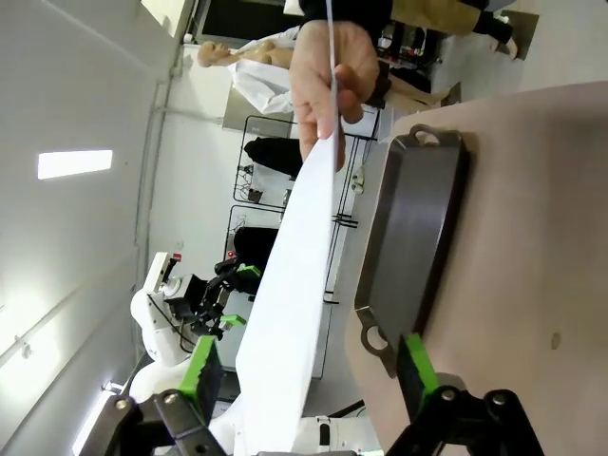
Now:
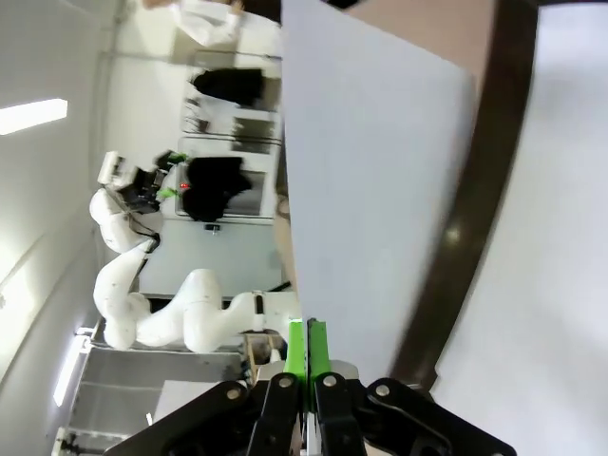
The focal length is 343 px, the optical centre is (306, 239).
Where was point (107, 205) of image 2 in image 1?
[153, 318]
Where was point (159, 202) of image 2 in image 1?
[222, 331]
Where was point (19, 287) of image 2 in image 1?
[47, 338]
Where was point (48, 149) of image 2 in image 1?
[92, 201]
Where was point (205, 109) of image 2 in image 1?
[258, 179]
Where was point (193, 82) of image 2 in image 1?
[244, 148]
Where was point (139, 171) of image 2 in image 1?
[194, 279]
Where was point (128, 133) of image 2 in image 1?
[177, 194]
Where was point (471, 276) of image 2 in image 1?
out of view
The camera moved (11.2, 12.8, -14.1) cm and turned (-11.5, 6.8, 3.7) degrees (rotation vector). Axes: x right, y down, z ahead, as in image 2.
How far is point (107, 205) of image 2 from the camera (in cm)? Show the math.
Match in image 1: (153, 318)
Lens distortion: too large to triangulate
Estimated depth ≈ 71.3 cm
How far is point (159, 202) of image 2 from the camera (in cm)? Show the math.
Match in image 1: (222, 331)
Lens distortion: too large to triangulate
Estimated depth ≈ 67.0 cm
